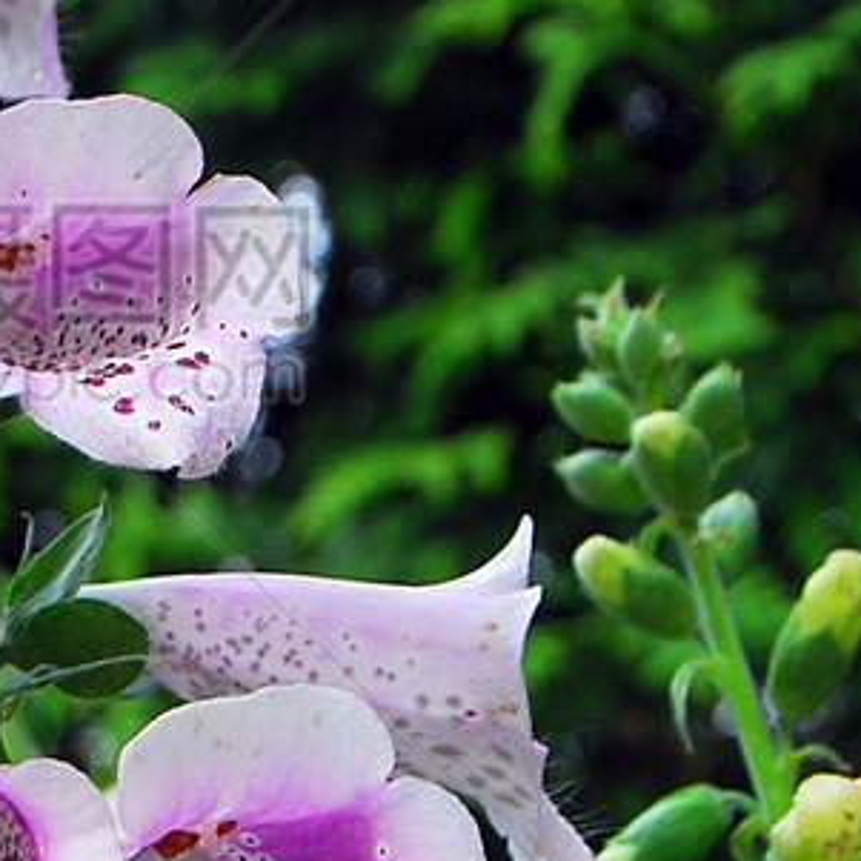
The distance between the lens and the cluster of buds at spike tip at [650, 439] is 41.4cm.
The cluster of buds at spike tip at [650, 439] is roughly 1.8cm across.
